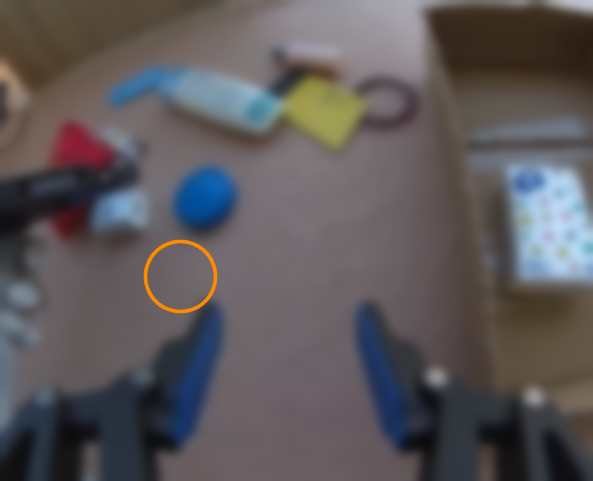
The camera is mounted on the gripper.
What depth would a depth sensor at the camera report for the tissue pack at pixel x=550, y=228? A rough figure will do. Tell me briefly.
Its depth is about 15 centimetres.
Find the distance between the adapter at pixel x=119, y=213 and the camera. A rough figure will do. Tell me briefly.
I'd say 26 centimetres.
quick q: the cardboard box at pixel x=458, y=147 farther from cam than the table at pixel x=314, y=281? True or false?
false
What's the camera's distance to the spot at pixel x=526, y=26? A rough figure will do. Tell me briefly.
Looks like 18 centimetres.
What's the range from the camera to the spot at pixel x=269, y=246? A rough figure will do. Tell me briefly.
Approximately 23 centimetres.
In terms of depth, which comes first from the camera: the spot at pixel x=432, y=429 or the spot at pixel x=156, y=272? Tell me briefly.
Going with the spot at pixel x=432, y=429.
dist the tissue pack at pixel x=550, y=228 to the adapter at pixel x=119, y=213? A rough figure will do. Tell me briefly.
Around 31 centimetres.
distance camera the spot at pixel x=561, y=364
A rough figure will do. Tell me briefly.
Somewhere near 15 centimetres.
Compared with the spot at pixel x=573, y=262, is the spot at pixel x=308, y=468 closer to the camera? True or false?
false
